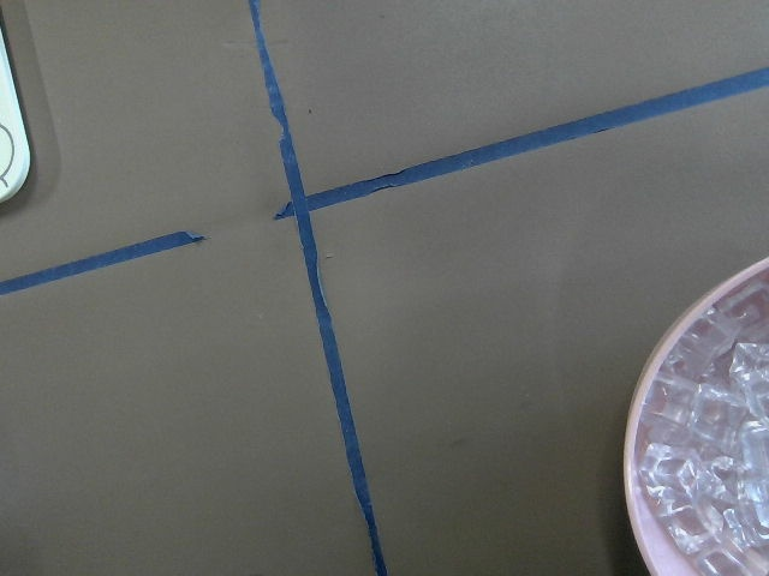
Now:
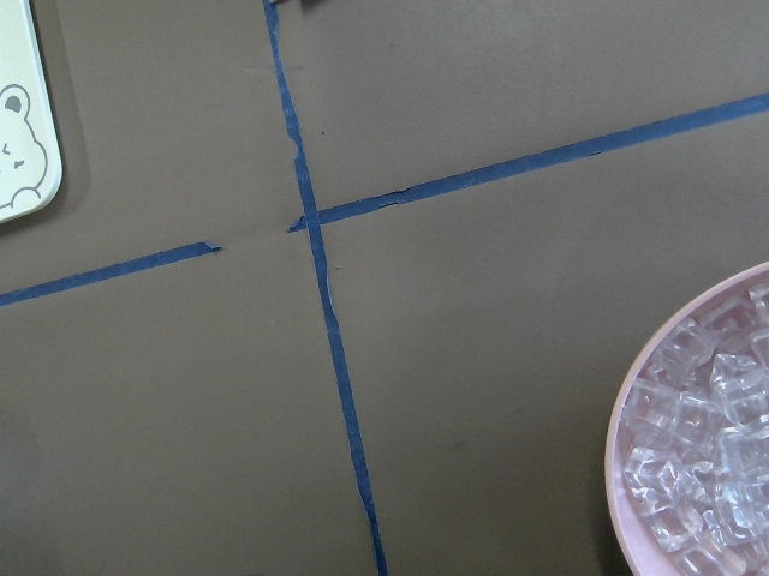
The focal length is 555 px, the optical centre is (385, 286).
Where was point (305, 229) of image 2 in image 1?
[293, 216]
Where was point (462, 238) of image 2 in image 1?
[461, 222]
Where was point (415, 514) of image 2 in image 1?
[415, 515]
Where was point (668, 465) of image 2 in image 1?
[688, 462]
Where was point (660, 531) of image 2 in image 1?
[678, 531]
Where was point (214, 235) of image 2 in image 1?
[195, 224]
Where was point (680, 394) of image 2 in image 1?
[699, 386]
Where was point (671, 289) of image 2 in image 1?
[684, 274]
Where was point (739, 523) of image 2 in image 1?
[763, 523]
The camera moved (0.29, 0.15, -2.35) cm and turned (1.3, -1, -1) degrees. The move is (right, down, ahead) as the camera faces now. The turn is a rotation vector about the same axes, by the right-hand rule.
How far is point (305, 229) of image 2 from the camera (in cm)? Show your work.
Same point in image 1: (293, 216)
Lens distortion: small
Without the rotation = (293, 216) rotated by (-1.3, 1, 1) degrees = (304, 227)
Parallax in y = 227 - 229 = -2 px, too small to triangulate
Estimated depth ~ 39.5 cm
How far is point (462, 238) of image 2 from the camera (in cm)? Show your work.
Same point in image 1: (461, 222)
Lens distortion: small
Without the rotation = (461, 222) rotated by (-1.3, 1, 1) degrees = (472, 236)
Parallax in x = 472 - 462 = 10 px
Pixels from centre = 472 - 385 = 87 px
Depth = (focal length * move right - pixels from centre * move ahead) / parallax = (555 * 0.29 - 87 * (-2.35)) / 10 = (160.95 - (-204.45)) / 10 = 365.4 / 10 = 36.5 cm
